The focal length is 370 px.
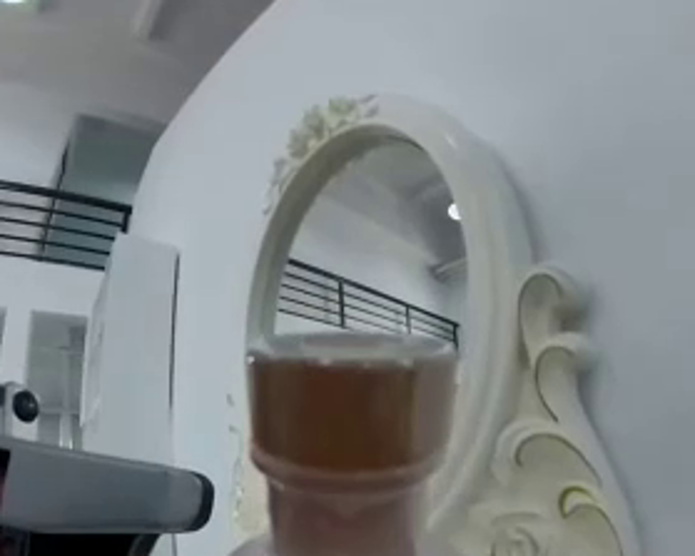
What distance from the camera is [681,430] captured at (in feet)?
0.702

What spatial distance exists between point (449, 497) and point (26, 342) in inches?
141.31

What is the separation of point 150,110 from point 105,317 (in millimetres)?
4468

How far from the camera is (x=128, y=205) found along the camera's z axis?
12.765 feet

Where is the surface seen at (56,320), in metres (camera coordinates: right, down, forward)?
(-2.612, 0.211, 2.936)

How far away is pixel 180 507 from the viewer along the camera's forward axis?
0.362ft

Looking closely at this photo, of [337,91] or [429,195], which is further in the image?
[337,91]

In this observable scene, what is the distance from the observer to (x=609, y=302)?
0.955ft

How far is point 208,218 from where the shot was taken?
1.254 meters

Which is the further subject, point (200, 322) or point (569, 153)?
point (200, 322)

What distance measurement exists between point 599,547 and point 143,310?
1.473m

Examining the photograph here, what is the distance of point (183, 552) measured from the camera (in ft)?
3.010

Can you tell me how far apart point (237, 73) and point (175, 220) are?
2.256ft

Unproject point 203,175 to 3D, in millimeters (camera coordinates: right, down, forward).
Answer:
(-546, -412, 1465)

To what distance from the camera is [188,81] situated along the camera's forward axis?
16.534ft

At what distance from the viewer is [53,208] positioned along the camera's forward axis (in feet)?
11.262

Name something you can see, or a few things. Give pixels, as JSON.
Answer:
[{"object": "cork stopper", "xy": [349, 420]}]
